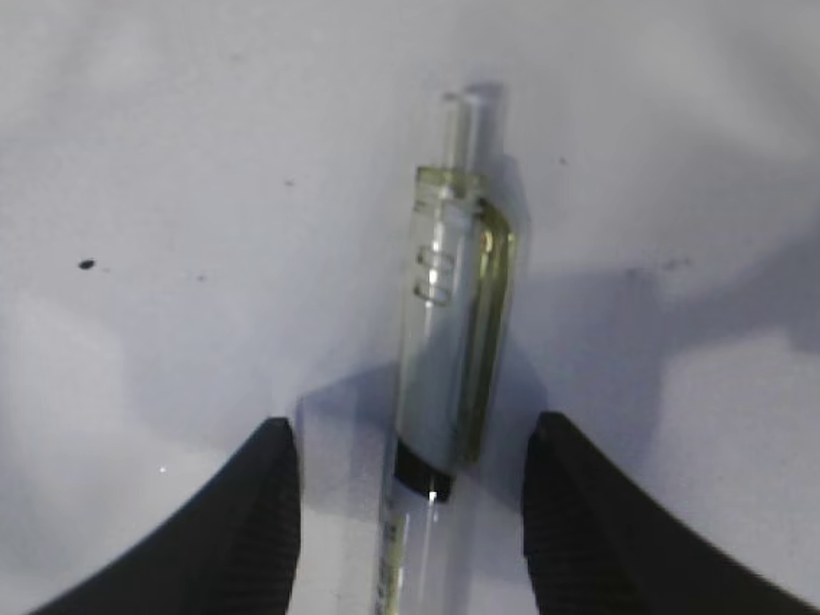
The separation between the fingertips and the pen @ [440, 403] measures 0.014 m.
